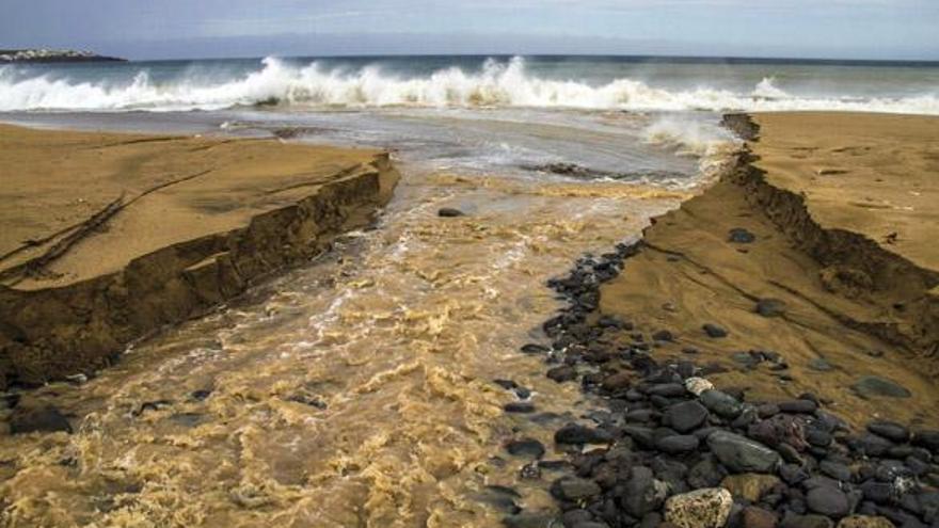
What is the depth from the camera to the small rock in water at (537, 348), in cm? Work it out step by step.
Edge pixels: (519, 349), (551, 349)
Actual size across the line of sight ~ 26.3 cm
Size in pixels = 551 - 519 = 32 px
Focal length ~ 740 px
Distance = focal length * actual size / size in pixels = 740 * 26.3 / 32 = 608.2 cm
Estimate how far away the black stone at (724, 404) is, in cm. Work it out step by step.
Edge pixels: (701, 394), (741, 414)
Actual size across the line of sight ~ 28.9 cm
Size in pixels = sqrt((741 - 701)**2 + (414 - 394)**2) = 45 px
Distance = focal length * actual size / size in pixels = 740 * 28.9 / 45 = 475.2 cm
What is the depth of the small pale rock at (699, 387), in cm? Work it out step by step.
Edge pixels: (684, 386), (713, 386)
Actual size across the line of sight ~ 20.1 cm
Size in pixels = 713 - 684 = 29 px
Distance = focal length * actual size / size in pixels = 740 * 20.1 / 29 = 512.9 cm
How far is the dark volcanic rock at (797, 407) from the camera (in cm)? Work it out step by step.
Edge pixels: (777, 405), (818, 407)
Actual size across the line of sight ~ 26.5 cm
Size in pixels = sqrt((818 - 777)**2 + (407 - 405)**2) = 41 px
Distance = focal length * actual size / size in pixels = 740 * 26.5 / 41 = 478.3 cm
